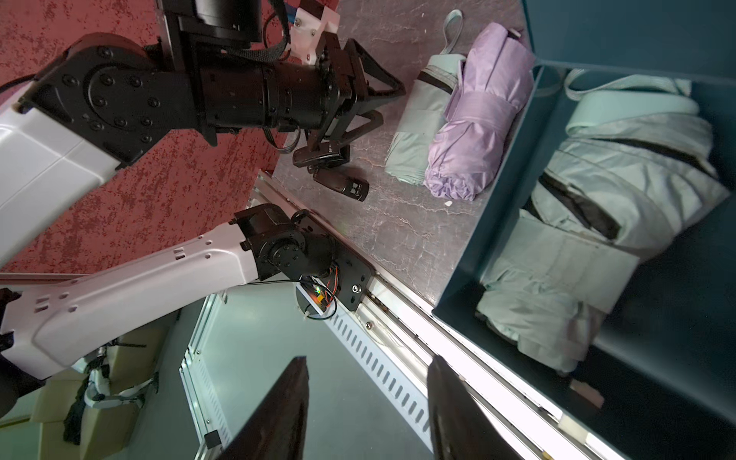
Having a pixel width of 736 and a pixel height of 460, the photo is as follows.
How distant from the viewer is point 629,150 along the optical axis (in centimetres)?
13.9

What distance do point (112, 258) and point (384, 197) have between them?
547 millimetres

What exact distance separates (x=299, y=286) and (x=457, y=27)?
0.449 meters

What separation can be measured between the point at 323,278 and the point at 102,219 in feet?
1.384

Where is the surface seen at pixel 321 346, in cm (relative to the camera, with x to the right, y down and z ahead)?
(-6.9, 18.3, 41.8)

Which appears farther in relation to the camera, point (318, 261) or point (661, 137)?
point (318, 261)

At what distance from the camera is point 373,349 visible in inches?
14.05

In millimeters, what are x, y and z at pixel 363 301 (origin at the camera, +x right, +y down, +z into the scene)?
(-1, 104, 380)

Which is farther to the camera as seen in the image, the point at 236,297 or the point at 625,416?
the point at 236,297

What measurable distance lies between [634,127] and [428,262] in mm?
219

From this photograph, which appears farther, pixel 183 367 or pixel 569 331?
pixel 183 367

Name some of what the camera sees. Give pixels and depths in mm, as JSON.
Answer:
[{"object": "drawer", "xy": [501, 191], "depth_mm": 189}]

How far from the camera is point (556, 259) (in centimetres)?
15.2

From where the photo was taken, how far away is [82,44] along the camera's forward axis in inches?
6.16

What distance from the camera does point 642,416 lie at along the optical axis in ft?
0.503

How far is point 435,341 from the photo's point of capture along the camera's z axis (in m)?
0.310

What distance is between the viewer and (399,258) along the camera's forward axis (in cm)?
35.4

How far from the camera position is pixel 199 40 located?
193 millimetres
